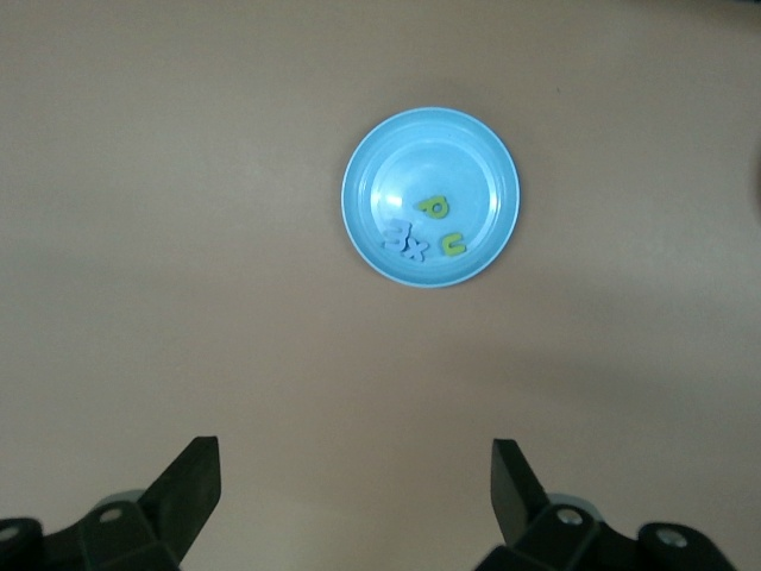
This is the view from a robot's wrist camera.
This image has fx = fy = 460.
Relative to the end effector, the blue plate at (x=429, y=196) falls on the right.
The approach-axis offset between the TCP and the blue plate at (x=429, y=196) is 38cm.
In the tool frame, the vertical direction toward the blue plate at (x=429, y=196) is up.
